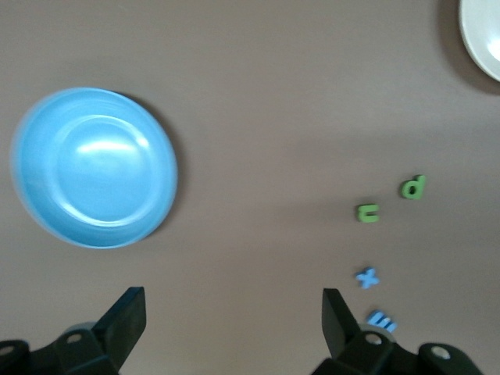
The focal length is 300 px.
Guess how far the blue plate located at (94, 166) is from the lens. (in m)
Estimated at 0.390 metres.

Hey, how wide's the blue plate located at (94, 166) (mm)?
202 millimetres or so.

